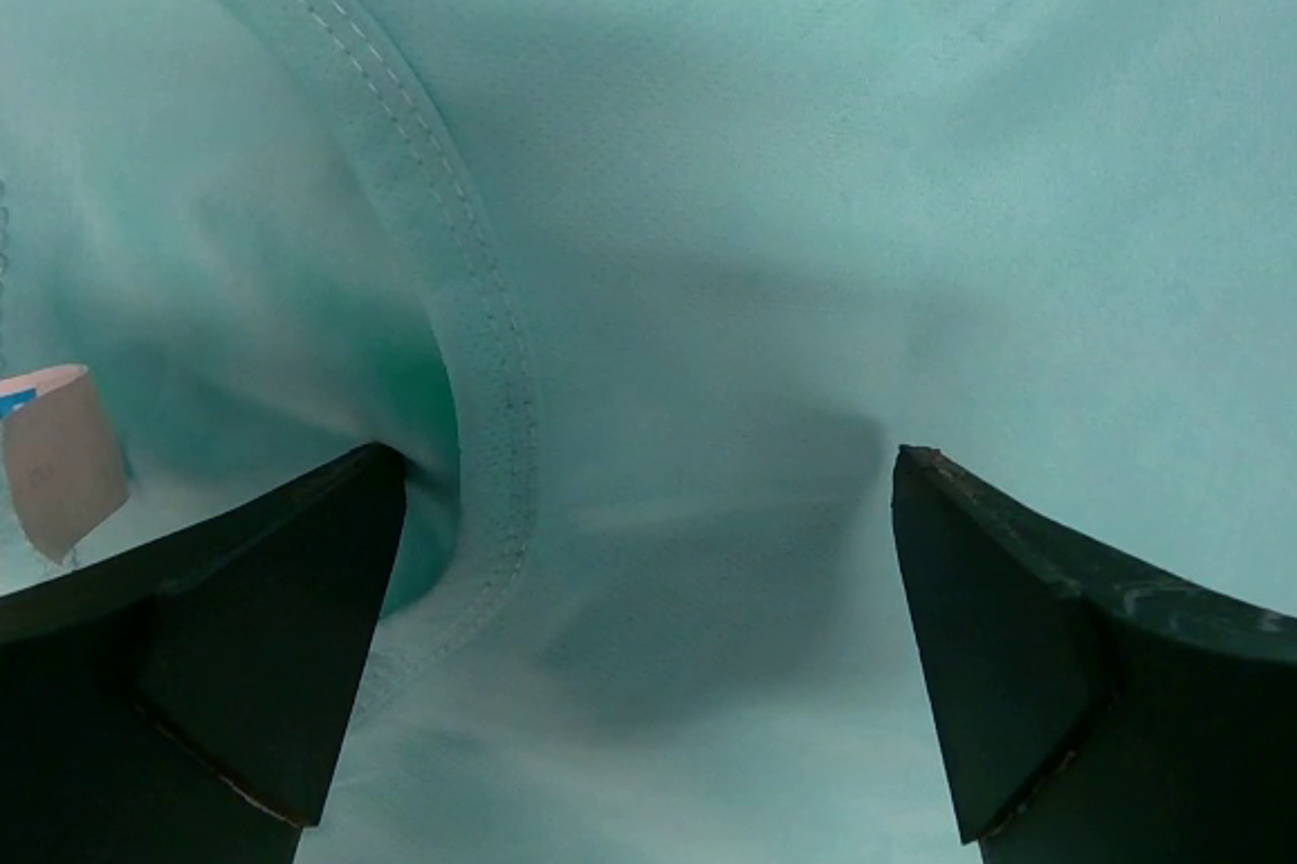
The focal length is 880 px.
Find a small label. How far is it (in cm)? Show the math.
Position in the image: (54, 458)
Opposite edges: (40, 371), (82, 539)
Apparent size = √((82 − 40)² + (539 − 371)²) = 173 px
Physical size ≈ 2.5 cm
Distance from the camera = focal length × physical size ÷ apparent size = 880 × 2.5 ÷ 173 = 12.7 cm
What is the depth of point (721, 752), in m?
0.177
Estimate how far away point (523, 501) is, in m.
0.143
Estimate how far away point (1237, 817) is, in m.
0.061
